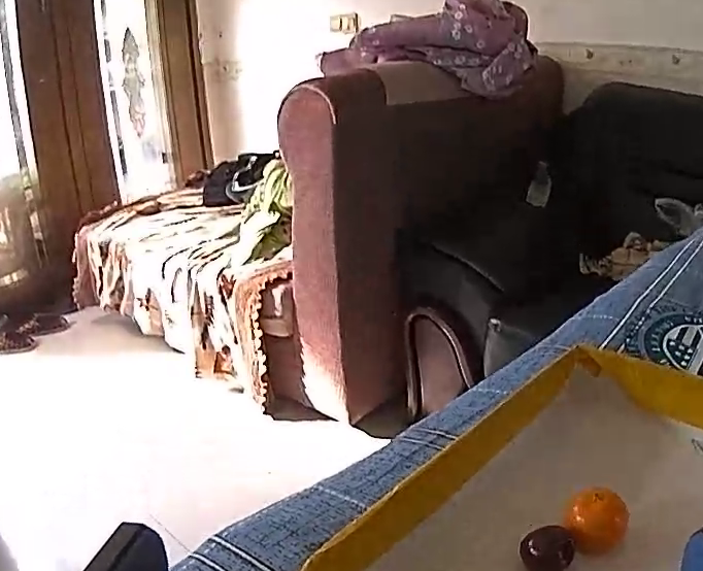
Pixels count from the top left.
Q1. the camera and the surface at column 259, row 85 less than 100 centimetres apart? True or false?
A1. false

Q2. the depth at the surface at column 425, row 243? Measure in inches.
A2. approx. 60.2 inches

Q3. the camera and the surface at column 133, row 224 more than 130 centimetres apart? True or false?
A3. true

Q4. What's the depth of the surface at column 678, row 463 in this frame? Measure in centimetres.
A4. approx. 35.9 centimetres

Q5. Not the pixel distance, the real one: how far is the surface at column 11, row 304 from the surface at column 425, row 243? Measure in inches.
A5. approx. 87.0 inches

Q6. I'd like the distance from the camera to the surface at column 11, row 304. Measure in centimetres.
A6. approx. 276.2 centimetres

